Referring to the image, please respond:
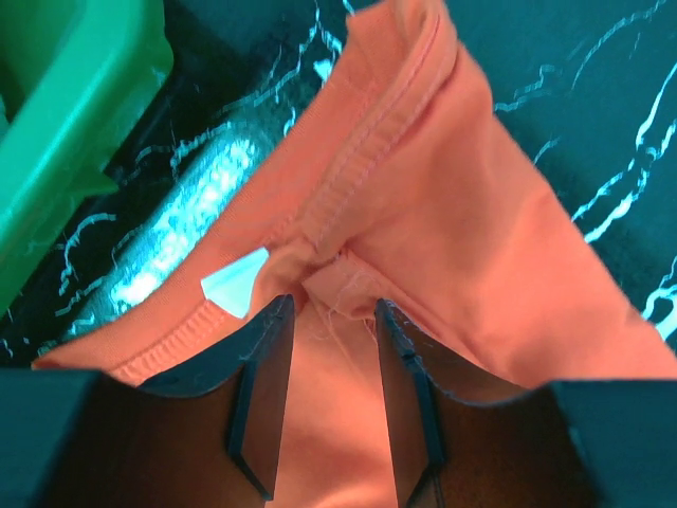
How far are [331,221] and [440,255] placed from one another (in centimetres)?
4.4

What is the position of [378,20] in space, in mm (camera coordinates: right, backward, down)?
(12, -131, -76)

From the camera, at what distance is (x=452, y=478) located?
0.061m

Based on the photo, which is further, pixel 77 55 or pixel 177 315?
pixel 177 315

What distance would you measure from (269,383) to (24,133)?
3.09 inches

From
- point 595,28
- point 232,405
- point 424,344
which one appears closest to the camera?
point 232,405

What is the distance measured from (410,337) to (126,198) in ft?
0.387

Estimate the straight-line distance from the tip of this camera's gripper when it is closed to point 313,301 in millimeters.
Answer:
9

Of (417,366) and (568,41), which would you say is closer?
(417,366)

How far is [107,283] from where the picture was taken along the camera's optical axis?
0.531 feet

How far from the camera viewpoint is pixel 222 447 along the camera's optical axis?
0.064m

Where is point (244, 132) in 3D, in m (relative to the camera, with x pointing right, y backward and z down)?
(-0.034, -0.149, -0.045)

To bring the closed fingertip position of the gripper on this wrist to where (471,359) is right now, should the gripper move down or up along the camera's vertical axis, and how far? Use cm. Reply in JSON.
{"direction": "down", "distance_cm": 2.0}

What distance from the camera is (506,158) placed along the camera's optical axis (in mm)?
142

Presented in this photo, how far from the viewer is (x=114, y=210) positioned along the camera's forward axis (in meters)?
0.155

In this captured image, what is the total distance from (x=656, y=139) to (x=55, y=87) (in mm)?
190

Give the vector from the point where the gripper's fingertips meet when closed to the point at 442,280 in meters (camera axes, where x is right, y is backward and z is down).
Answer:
(0.040, -0.004, -0.011)

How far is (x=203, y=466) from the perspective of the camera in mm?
61

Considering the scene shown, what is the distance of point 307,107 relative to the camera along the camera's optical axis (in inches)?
5.75

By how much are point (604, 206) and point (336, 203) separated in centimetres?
10.6

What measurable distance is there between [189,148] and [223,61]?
33 millimetres

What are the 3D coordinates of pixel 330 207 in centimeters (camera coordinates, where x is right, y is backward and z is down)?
(-0.3, -13.2, -1.6)

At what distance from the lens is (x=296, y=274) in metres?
0.145

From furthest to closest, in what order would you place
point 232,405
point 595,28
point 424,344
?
point 595,28
point 424,344
point 232,405

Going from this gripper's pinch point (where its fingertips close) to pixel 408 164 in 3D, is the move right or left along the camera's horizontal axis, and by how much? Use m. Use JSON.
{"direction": "right", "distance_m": 0.023}

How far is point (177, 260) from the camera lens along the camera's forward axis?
160 mm
